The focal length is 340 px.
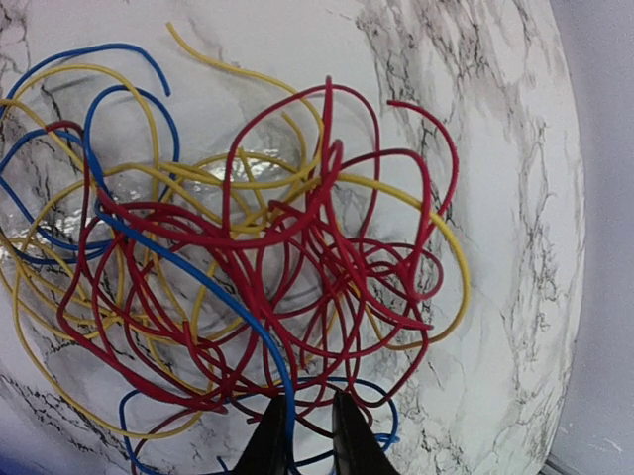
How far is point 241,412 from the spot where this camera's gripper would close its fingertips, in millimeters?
62

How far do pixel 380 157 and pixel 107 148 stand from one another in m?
0.11

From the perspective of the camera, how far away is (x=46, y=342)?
102 millimetres

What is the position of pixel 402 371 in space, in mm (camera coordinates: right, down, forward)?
(52, 75, 173)

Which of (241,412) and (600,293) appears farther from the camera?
(600,293)

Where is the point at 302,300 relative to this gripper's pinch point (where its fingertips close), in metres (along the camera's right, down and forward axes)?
(-0.004, -0.024, 0.049)

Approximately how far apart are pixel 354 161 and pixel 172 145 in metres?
0.07

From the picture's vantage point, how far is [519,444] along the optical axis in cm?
26.7

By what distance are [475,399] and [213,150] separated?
0.769ft

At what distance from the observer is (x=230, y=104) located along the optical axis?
12.0cm

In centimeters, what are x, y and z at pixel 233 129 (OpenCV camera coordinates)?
(-2.8, -4.0, 12.2)

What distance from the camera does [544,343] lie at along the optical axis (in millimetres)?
241

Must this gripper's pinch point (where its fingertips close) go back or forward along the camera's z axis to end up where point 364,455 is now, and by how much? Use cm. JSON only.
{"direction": "back", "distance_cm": 3.2}

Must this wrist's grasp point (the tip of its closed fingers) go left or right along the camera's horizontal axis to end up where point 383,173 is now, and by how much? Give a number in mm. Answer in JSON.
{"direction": "right", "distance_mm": 33}

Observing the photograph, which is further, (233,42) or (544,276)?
(544,276)

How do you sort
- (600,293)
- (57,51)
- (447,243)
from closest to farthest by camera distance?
(57,51) < (447,243) < (600,293)

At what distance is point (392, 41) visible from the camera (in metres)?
0.14

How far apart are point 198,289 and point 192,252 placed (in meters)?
0.01

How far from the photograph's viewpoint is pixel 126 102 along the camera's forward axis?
10.5 cm

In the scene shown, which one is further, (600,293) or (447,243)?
(600,293)

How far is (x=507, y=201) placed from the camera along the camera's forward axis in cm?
18.9

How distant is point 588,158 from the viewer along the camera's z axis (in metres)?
0.24

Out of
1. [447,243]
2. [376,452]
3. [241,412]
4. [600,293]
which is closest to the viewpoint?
[376,452]

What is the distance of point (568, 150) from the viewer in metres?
0.22

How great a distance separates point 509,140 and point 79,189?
0.23 m

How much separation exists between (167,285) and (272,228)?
0.04 m

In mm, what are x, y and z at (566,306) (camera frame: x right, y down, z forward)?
(238, 66, 249)
